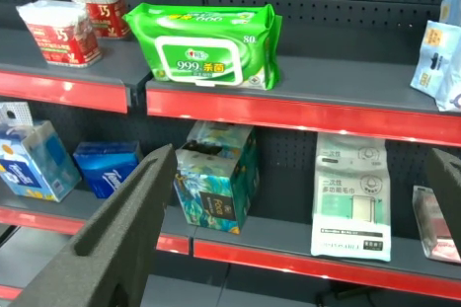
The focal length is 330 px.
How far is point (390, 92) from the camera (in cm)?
47.4
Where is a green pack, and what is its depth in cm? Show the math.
Location: (207, 44)
Edge pixels: (140, 45), (275, 47)
Size in pixels = √((275 − 140)² + (47 − 45)²) = 135 px
Real size ≈ 18.3 cm
Distance from the camera = focal length × real size / size in pixels = 330 × 18.3 / 135 = 44.7 cm
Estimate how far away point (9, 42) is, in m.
0.572
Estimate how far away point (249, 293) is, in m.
0.992
